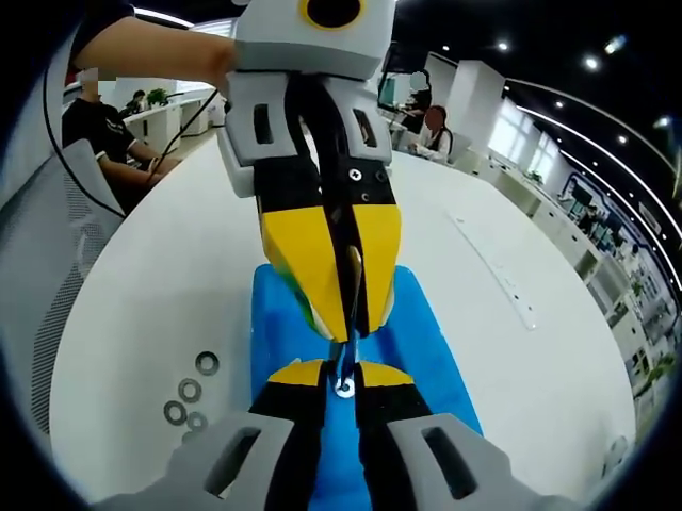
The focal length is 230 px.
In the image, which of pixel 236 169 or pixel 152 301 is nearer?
pixel 236 169

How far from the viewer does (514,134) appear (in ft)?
11.261

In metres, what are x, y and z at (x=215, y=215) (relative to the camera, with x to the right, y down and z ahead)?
(-0.169, -0.061, 0.263)

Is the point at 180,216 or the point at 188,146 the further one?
the point at 188,146

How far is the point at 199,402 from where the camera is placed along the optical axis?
4.33 inches

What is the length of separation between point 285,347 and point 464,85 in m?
4.619

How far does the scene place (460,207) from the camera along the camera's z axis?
1.596 ft

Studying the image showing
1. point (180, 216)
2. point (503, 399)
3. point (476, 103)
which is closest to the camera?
point (503, 399)

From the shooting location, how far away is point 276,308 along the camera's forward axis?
0.556 feet

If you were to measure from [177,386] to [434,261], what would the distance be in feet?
1.042

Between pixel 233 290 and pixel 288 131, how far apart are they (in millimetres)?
158

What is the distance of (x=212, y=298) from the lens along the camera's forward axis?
0.177 m

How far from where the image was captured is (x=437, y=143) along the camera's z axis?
1.890m

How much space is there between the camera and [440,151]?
1856mm

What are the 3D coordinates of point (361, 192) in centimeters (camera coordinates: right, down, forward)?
(0.7, -2.6, 8.3)

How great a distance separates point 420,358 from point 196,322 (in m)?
0.181

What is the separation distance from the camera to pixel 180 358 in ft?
0.421

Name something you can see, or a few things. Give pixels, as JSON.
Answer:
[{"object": "small washer", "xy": [343, 386]}]
